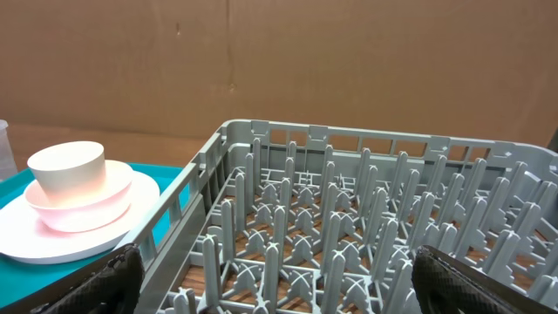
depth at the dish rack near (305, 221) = 14.3 inches
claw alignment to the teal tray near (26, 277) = left 10.2 inches, down 6.5 inches
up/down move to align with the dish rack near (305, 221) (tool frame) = down 6.2 inches
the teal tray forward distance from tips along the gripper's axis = 5.5 inches
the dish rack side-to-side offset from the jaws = right 1.4 inches
